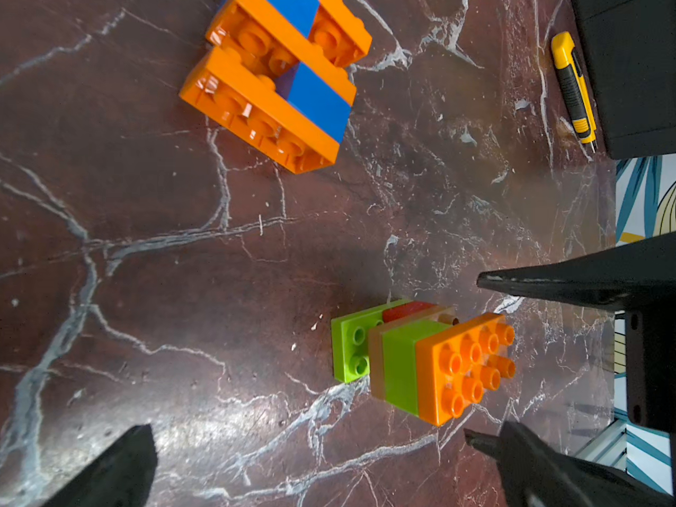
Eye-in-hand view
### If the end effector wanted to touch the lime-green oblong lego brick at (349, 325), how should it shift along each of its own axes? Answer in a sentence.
Go 0.5 inches right, 1.5 inches down and 3.5 inches forward.

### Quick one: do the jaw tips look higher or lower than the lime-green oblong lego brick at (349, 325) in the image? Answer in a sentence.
In the image, the jaw tips appear lower than the lime-green oblong lego brick at (349, 325).

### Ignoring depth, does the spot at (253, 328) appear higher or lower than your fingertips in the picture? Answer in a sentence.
The spot at (253, 328) is higher in the picture.

